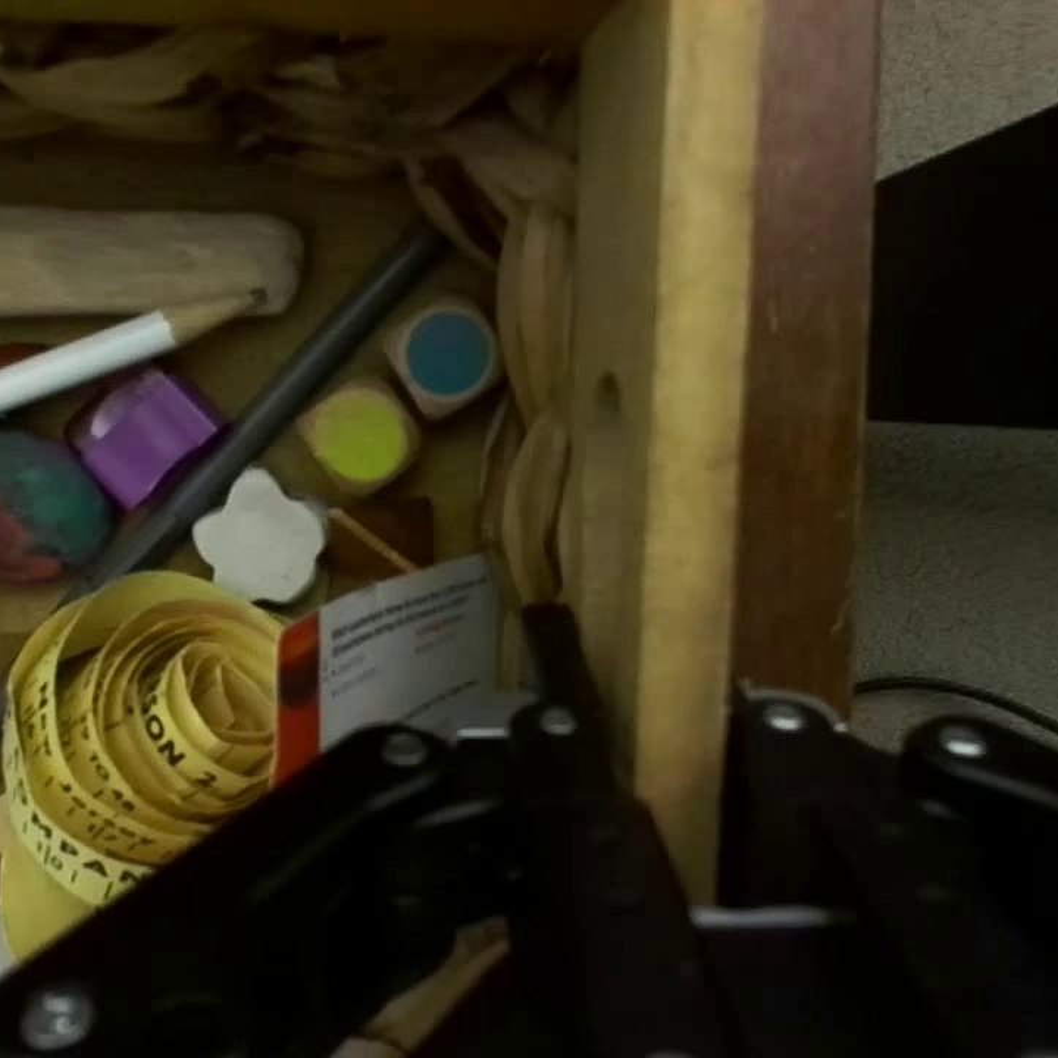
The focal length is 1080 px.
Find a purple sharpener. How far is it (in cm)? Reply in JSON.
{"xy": [146, 423], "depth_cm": 21.4}
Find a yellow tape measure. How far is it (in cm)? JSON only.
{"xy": [138, 717], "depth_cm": 19.6}
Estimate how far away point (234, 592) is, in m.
0.220
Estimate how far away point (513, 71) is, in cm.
17.3
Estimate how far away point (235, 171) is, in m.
0.221
